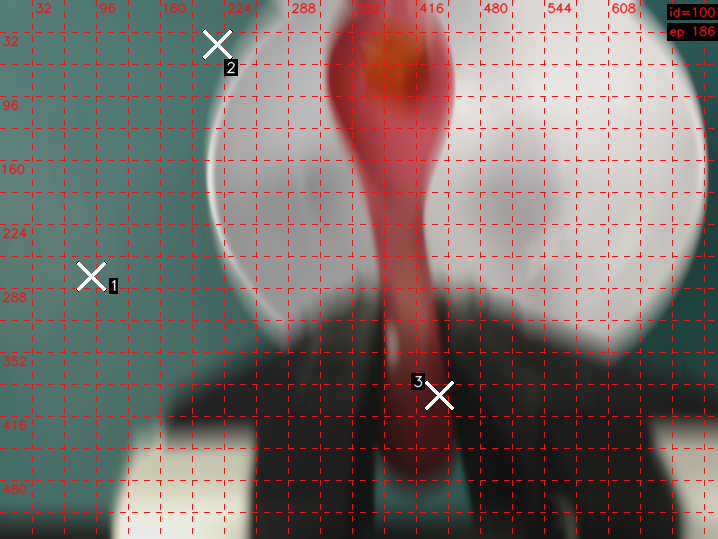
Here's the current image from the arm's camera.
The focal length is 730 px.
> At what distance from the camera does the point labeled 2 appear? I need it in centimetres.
~32.1 centimetres
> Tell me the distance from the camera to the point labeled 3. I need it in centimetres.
~14.1 centimetres
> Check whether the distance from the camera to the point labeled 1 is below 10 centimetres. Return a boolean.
false
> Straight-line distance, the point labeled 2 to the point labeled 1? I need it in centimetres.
~11.4 centimetres
